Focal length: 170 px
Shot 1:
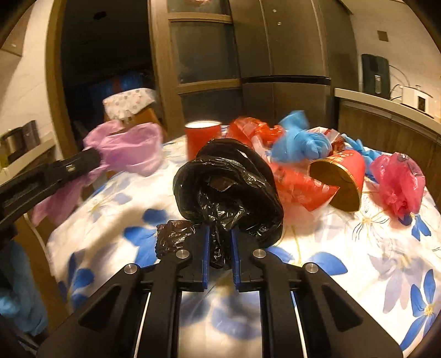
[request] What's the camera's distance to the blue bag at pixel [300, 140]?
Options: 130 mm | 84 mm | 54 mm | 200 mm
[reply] 200 mm
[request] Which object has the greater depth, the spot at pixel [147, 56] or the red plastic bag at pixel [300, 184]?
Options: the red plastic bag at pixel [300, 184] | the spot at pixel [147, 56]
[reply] the spot at pixel [147, 56]
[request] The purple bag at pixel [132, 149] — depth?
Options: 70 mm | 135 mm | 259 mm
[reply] 135 mm
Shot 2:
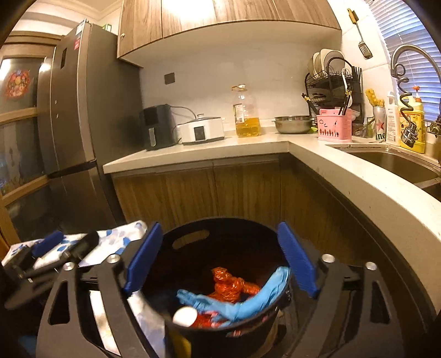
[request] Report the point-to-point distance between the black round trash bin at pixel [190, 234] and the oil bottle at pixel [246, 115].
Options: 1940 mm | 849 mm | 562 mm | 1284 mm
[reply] 849 mm
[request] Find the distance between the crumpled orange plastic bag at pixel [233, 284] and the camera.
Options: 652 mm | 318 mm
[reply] 318 mm
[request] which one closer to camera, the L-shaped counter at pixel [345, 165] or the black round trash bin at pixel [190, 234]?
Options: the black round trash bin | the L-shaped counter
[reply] the L-shaped counter
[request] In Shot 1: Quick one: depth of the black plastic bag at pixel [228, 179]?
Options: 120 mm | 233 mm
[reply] 120 mm
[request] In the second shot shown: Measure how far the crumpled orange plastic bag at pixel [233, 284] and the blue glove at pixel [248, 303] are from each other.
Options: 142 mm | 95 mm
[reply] 142 mm
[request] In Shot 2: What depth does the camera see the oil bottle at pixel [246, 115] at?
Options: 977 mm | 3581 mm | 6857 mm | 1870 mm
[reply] 977 mm
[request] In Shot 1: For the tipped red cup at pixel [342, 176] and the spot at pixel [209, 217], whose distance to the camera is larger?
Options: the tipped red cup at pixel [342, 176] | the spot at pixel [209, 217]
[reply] the tipped red cup at pixel [342, 176]
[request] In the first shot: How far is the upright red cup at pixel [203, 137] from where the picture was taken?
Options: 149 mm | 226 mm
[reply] 226 mm
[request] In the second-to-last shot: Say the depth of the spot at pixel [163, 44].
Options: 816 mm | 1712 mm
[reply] 816 mm
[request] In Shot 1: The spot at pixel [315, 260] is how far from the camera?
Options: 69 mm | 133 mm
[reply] 133 mm
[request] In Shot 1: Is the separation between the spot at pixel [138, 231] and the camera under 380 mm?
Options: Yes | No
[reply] Yes
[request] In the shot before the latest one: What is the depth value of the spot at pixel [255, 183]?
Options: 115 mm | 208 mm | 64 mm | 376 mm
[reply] 115 mm
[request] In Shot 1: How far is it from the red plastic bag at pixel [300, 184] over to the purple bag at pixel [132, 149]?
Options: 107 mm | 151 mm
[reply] 151 mm
